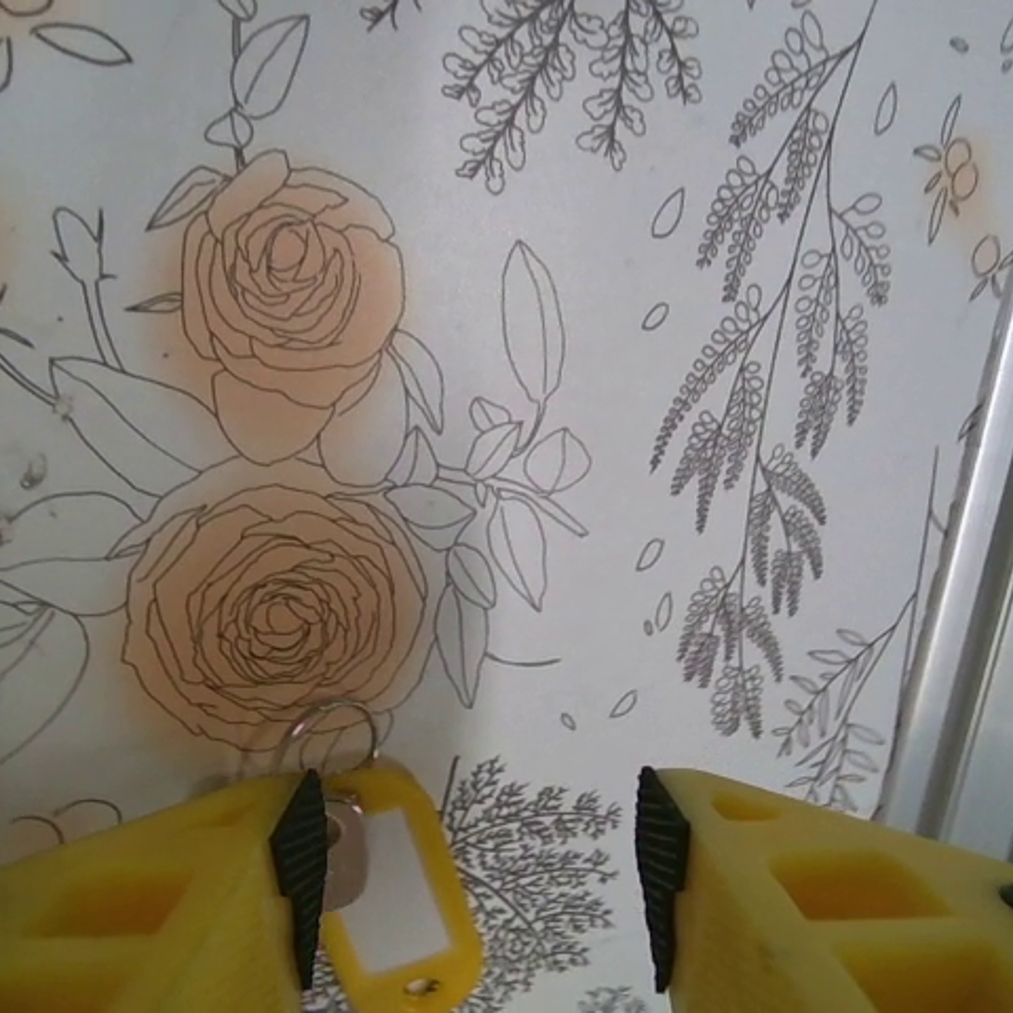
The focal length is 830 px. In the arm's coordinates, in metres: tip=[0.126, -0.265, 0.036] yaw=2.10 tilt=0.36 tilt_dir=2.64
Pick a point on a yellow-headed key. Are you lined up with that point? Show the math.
Yellow-headed key: at (393, 885)
Going straight down, the gripper lands at: (425, 705)
Offset right in the image ≈ -0.006 m
Offset up in the image ≈ -0.029 m
Image right, in the arm's axes = (cos(yaw), sin(yaw)) = (cos(2.10), sin(2.10)) = (-0.505, 0.863)
Image up, in the arm's axes = (-sin(yaw), cos(yaw)) = (-0.863, -0.505)
Move = offset right * image right + offset up * image up = -0.006 * (-0.505, 0.863) + (-0.029) * (-0.863, -0.505) = (0.028, 0.009) m
Target = tip + move = (0.126, -0.265) + (0.028, 0.009) = (0.154, -0.256) m
Distance to move = sqrt(0.028^2 + 0.009^2) = 0.029 m
Lined up (within 0.02 m)? 0.029 >= 0.02, so no
